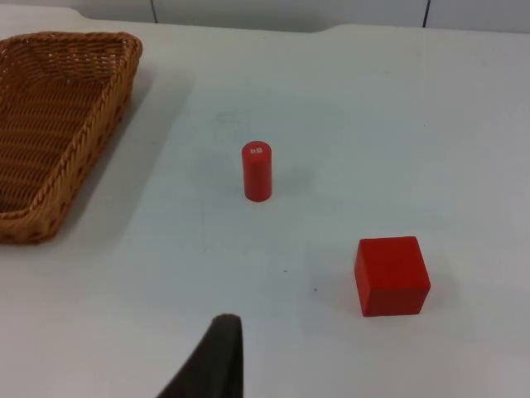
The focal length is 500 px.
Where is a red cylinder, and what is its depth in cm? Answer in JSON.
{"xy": [257, 153], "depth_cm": 46.9}
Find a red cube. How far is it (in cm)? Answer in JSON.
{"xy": [391, 271], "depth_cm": 39.4}
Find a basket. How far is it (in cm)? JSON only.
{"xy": [67, 82], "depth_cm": 64.0}
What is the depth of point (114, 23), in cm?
75.1
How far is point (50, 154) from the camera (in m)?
0.554
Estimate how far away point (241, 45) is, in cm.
69.9
